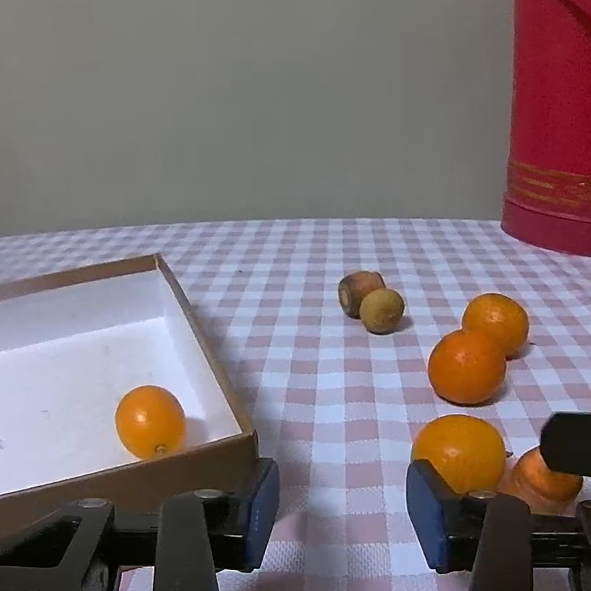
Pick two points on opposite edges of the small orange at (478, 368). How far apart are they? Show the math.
Actual span ~ 3.7 cm
Opposite edges: (428, 363), (505, 371)
Apparent span = sqrt((505 - 428)**2 + (371 - 363)**2) = 77 px
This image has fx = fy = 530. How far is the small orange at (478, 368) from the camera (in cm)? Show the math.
Distance from the camera = focal length * actual span / apparent span = 530 * 3.7 / 77 = 25.5 cm
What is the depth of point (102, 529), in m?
0.084
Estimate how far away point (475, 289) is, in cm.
38.5
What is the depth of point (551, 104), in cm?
42.4
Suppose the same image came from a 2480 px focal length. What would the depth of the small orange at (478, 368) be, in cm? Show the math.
Distance from the camera = focal length * actual span / apparent span = 2480 * 3.7 / 77 = 119.2 cm
